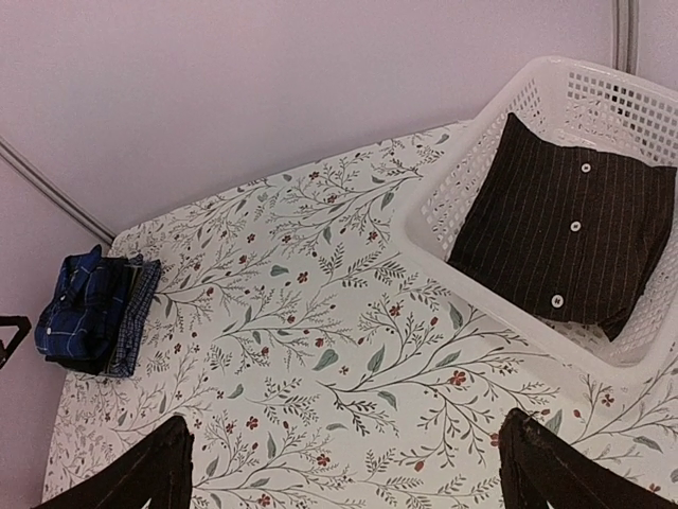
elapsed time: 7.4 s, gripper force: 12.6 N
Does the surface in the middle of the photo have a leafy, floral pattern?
Yes, it is covered in printed branches, leaves and small flowers.
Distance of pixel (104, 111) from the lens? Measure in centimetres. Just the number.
53.7
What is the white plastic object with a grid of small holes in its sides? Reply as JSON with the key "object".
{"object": "basket"}
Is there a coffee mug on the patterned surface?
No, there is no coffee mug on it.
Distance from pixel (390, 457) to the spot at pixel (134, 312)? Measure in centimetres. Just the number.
49.8
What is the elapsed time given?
The elapsed time is 7.4 s.
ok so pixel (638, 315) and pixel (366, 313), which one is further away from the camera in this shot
pixel (366, 313)
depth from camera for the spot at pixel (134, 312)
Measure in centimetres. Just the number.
56.6
